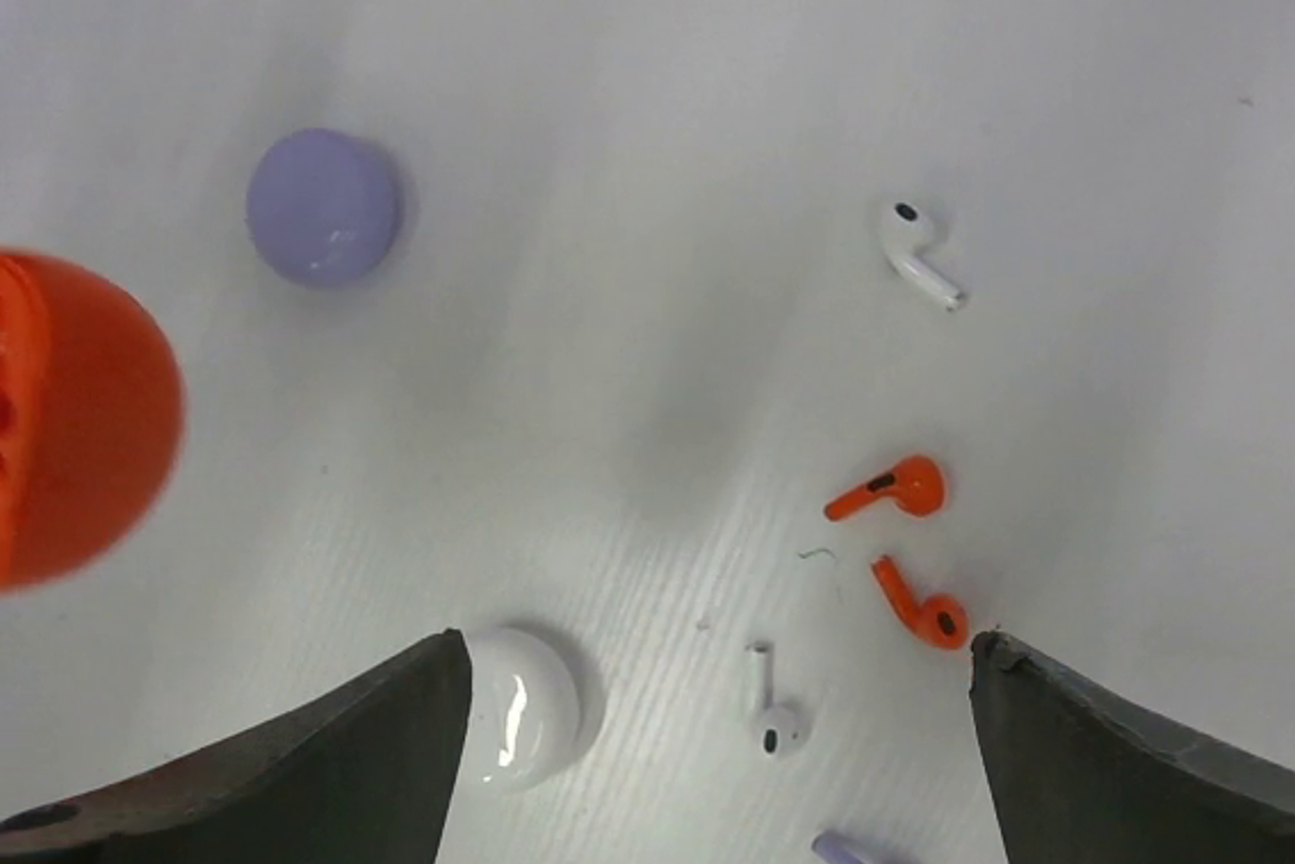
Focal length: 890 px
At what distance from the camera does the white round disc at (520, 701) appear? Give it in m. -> 0.266 m.
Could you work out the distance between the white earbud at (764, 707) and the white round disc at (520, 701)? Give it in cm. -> 7.3 cm.
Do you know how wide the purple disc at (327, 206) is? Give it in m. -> 0.051 m.
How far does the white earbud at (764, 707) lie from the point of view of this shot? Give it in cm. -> 25.4 cm.
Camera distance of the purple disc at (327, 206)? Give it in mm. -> 274 mm.
